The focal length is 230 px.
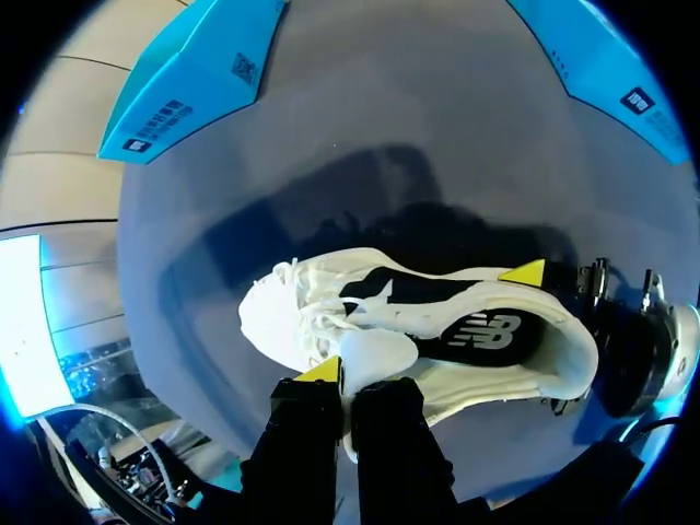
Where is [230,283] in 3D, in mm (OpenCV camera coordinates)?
(-151, 21, 270)

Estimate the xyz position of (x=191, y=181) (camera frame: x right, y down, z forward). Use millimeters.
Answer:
(-242, -134, 281)

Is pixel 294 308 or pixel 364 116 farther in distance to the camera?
pixel 364 116

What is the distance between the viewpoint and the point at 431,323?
11.1 centimetres

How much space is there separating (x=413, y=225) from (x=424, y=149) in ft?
0.245

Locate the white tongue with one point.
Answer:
(378,352)

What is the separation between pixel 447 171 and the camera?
183mm

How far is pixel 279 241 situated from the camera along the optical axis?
0.241 meters

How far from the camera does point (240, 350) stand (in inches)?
10.98

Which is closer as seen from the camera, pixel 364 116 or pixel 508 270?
pixel 508 270

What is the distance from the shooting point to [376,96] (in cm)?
19.2

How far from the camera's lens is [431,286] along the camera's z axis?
0.138 metres

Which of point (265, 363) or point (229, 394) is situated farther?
point (229, 394)

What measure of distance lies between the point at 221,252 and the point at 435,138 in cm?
28.1

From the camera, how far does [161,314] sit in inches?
13.72

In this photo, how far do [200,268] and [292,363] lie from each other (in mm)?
215

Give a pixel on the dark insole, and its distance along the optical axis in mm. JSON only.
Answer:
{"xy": [482, 334], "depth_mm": 155}

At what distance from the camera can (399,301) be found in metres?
0.131

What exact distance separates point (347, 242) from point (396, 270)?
67mm
